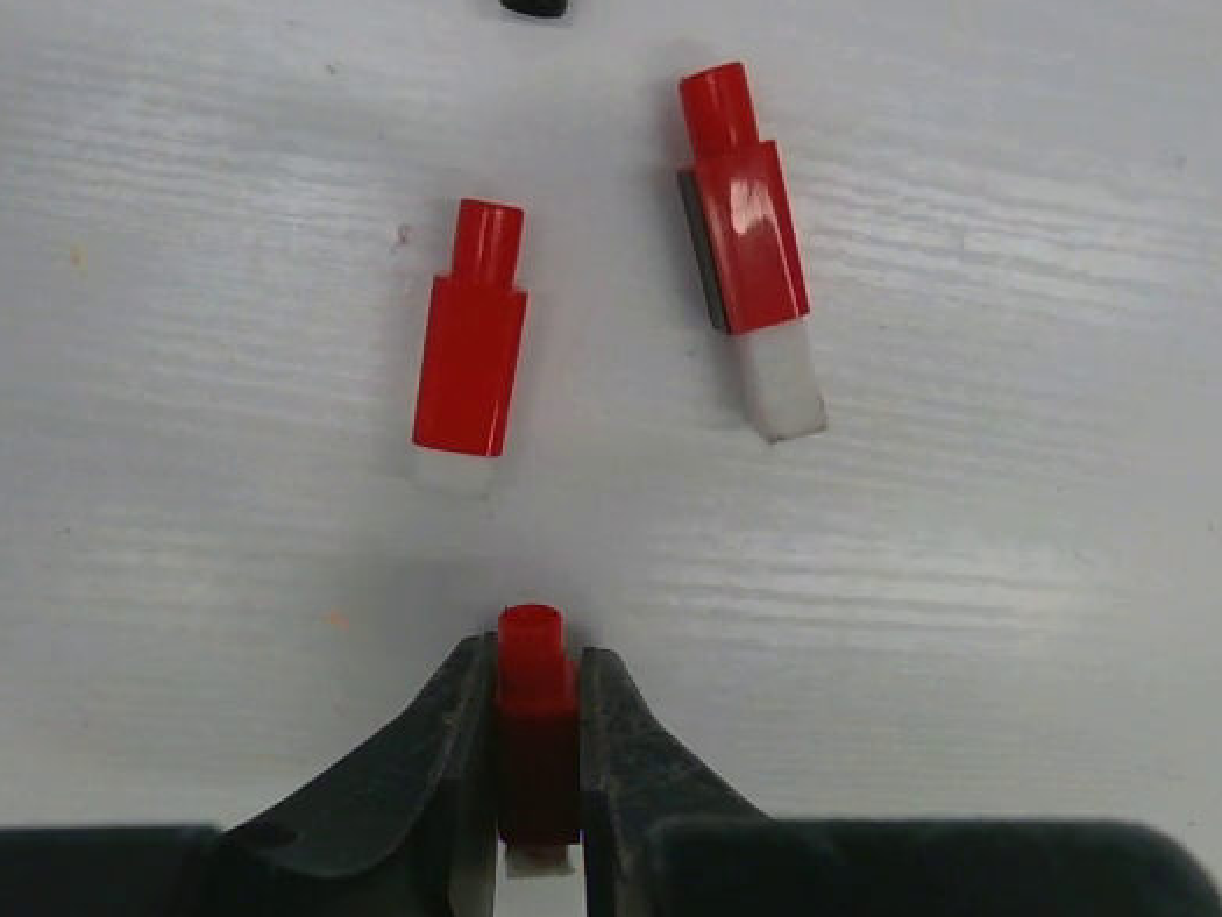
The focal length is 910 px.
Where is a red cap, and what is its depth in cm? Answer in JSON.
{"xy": [475, 315], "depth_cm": 12.2}
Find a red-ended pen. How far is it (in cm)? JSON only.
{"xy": [736, 194], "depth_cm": 11.8}
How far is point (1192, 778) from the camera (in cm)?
17.0
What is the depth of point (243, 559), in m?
0.142
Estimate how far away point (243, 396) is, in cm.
13.3
